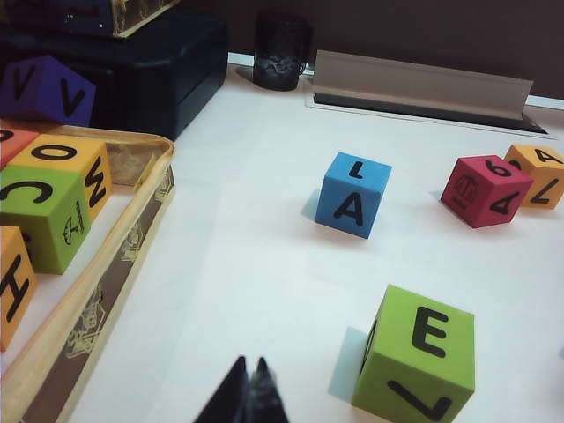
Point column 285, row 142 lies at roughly 0.490 m from the camera.
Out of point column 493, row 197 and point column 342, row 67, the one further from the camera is point column 342, row 67.
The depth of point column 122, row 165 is 0.353 m.
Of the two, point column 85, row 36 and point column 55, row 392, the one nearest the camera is point column 55, row 392.
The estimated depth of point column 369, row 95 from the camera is 0.675 m.
